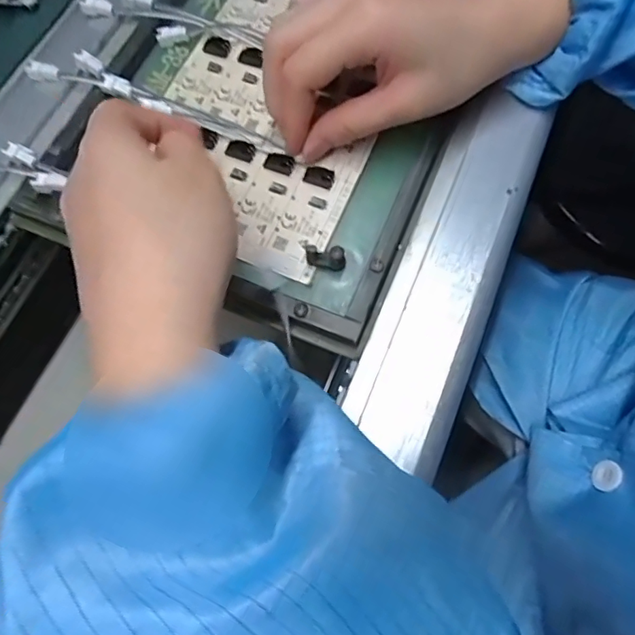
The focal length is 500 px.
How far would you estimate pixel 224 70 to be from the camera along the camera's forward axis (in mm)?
307

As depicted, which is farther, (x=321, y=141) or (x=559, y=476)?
(x=559, y=476)

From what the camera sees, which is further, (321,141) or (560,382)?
(560,382)

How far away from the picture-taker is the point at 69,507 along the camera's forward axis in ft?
0.39

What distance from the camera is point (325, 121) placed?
263 mm

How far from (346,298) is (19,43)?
0.905ft

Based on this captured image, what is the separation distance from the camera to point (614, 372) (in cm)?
39.7

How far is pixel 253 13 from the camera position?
323mm

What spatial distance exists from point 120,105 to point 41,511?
0.580ft

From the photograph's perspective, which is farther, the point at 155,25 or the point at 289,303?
the point at 155,25

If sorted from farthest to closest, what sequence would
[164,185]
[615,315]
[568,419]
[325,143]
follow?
[615,315], [568,419], [325,143], [164,185]

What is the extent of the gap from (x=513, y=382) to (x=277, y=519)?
1.116 ft

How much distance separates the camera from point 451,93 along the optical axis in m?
0.25

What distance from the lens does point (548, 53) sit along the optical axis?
25.8 cm

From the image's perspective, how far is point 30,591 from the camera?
0.11 meters

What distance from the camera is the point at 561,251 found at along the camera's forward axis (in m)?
0.64

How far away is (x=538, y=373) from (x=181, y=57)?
36.6 centimetres

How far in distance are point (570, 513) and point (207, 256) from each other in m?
0.29

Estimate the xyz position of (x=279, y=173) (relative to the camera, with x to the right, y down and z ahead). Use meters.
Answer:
(-0.021, -0.080, 0.279)

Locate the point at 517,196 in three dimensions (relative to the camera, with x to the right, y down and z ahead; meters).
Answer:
(0.104, -0.062, 0.260)

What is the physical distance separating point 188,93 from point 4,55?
0.13m

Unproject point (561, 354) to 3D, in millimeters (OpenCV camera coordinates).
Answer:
(212, 32, 436)

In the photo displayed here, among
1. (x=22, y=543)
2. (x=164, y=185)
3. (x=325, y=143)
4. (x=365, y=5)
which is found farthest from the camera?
(x=325, y=143)
